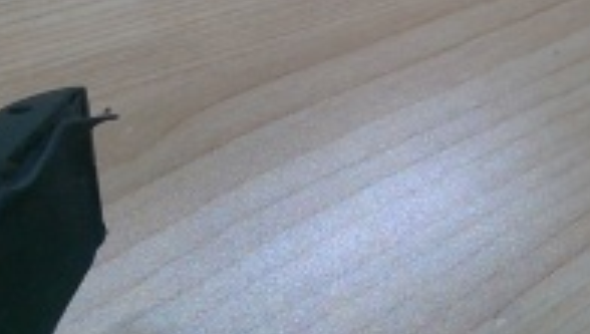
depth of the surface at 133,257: 0.140 m.
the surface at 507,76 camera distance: 0.179 m.
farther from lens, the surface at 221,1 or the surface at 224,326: The surface at 221,1.
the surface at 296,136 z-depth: 0.160 m.
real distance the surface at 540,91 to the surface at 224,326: 0.107 m.
